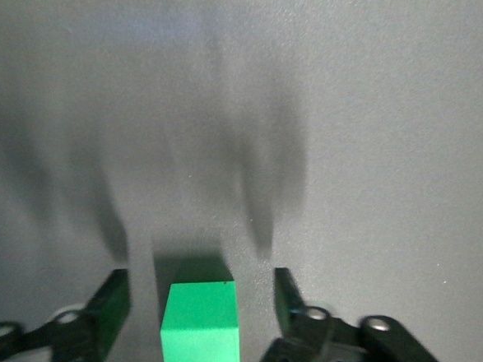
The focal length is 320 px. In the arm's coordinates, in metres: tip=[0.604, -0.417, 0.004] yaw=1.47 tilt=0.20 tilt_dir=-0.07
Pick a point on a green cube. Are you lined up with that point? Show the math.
Green cube: at (200, 323)
Spot straight below the gripper: (202, 295)
Offset right in the image ≈ 0.001 m
Offset up in the image ≈ 0.001 m
Image right, in the arm's axes = (cos(yaw), sin(yaw)) = (cos(1.47), sin(1.47)) = (0.101, 0.995)
Image up, in the arm's axes = (-sin(yaw), cos(yaw)) = (-0.995, 0.101)
Move = offset right * image right + offset up * image up = 0.001 * (0.101, 0.995) + 0.001 * (-0.995, 0.101) = (-0.001, 0.001) m
Target = tip + move = (0.604, -0.417) + (-0.001, 0.001) = (0.603, -0.416) m
Distance to move = sqrt((-0.001)^2 + 0.001^2) = 0.001 m
Lined up (within 0.02 m)? 0.001 < 0.02, so yes
